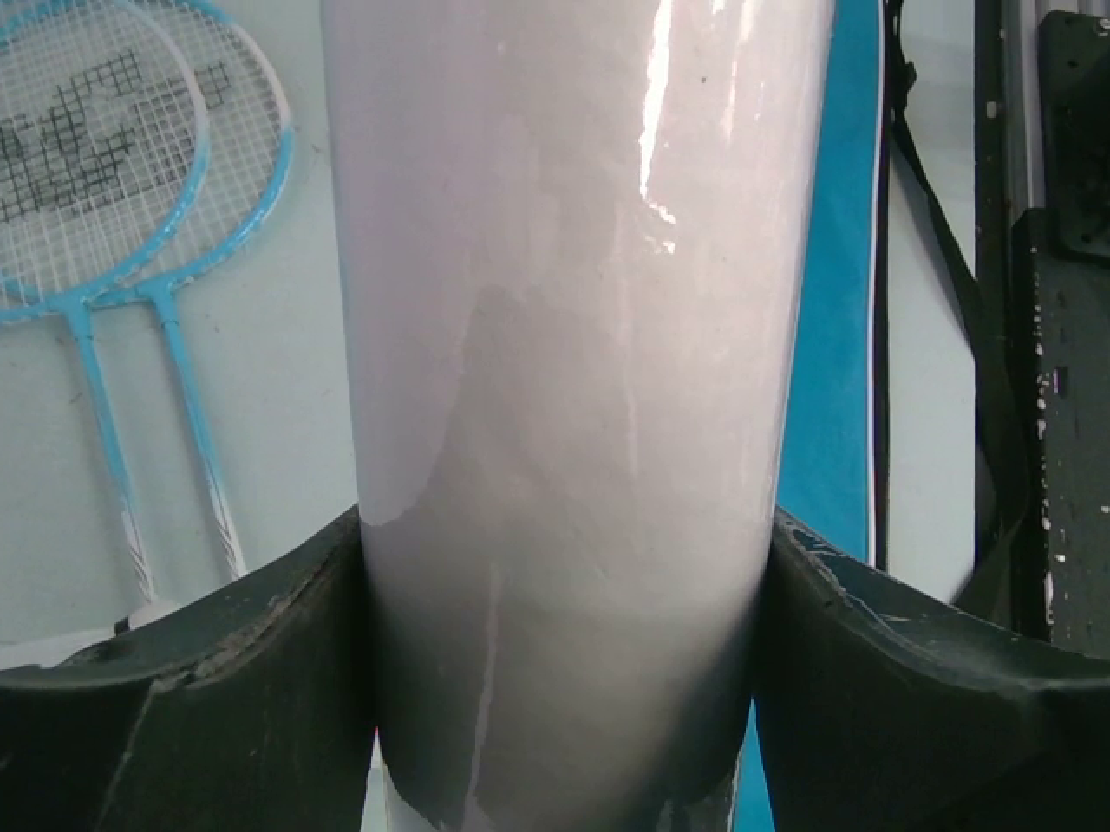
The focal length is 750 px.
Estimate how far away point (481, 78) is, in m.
0.076
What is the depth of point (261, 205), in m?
0.417
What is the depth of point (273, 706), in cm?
8.2
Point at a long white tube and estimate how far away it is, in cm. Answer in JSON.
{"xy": [574, 139], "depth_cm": 7.6}
